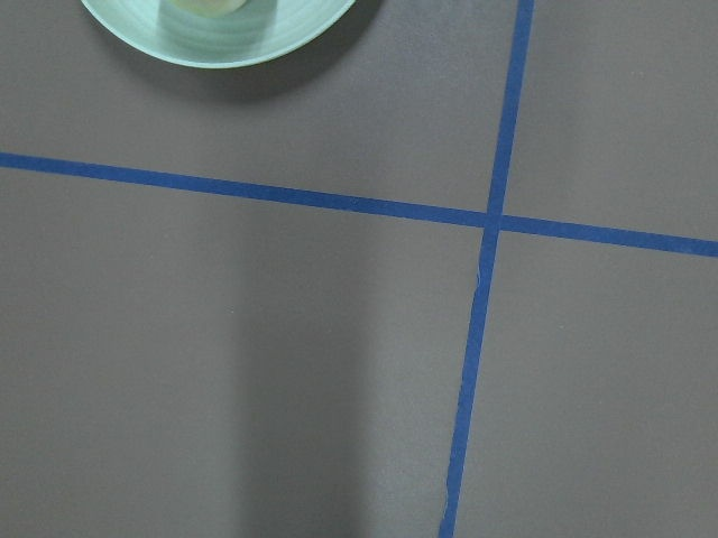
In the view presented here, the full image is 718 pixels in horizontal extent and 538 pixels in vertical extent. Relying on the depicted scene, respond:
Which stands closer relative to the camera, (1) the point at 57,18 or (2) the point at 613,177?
(2) the point at 613,177

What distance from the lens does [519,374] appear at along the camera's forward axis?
0.35 meters

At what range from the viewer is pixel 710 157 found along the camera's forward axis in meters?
0.33

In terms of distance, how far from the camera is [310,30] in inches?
12.57

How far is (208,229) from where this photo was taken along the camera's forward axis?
361 mm

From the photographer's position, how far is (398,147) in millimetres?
346

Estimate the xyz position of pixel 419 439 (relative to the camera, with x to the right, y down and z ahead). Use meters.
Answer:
(0.041, 0.119, 0.356)

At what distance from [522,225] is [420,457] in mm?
172

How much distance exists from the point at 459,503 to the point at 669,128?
284mm

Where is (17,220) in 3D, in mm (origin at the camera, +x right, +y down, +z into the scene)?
(-247, -34, 372)

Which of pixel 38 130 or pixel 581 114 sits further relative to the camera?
pixel 38 130

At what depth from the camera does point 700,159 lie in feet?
1.08

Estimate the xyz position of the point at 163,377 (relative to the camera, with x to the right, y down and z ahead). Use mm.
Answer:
(-140, 79, 369)

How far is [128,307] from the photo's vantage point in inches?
14.52

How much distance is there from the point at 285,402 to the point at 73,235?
0.19m

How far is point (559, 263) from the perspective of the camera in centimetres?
34.1

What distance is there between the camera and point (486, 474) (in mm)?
353

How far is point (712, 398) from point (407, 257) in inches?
8.64

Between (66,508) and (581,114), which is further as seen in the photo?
(66,508)

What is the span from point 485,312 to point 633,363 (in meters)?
0.10

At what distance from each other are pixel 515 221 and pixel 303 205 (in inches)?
5.60
